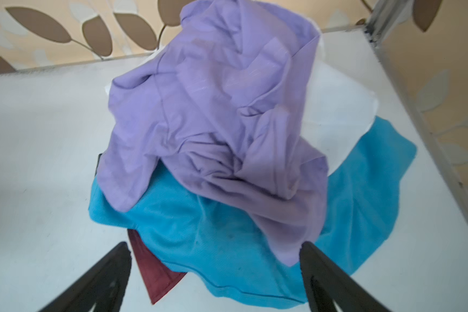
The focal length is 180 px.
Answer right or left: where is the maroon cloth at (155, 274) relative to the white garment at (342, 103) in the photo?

left

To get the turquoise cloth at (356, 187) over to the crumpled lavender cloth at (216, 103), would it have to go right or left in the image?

left

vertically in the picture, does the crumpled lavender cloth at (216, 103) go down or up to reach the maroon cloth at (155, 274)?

down

